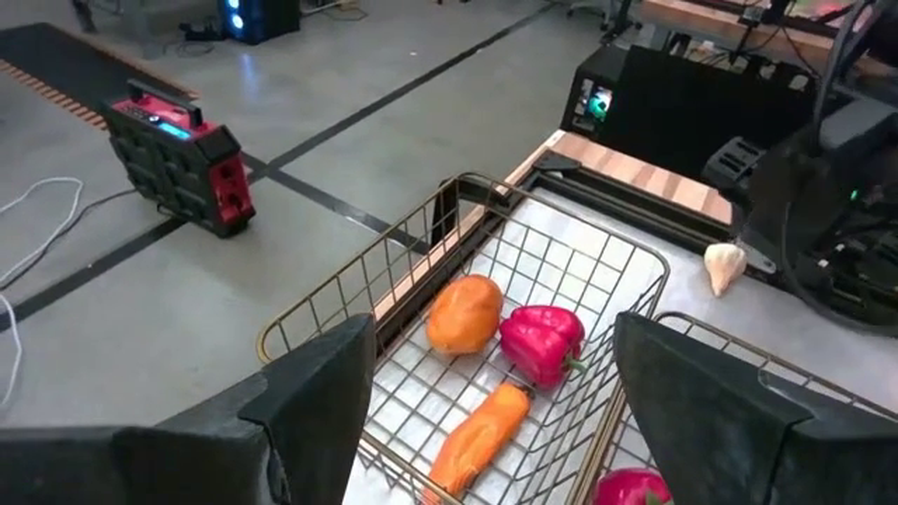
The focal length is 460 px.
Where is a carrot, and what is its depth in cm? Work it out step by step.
Pixel: (474, 441)
Endpoints: (463, 422), (495, 452)
Span in the image = √((495 - 463)² + (452 - 422)²) = 44 px
Real span ≈ 3.3 cm
Depth = focal length × real span / span in the image = 460 × 3.3 / 44 = 34.5 cm
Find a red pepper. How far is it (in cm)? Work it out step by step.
Pixel: (540, 330)
Endpoints: (542, 306), (542, 386)
Span in the image = 386 - 306 = 80 px
Real span ≈ 7.2 cm
Depth = focal length × real span / span in the image = 460 × 7.2 / 80 = 41.4 cm
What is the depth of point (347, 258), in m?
1.681
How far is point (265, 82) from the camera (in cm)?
261.2
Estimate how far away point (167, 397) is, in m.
1.247
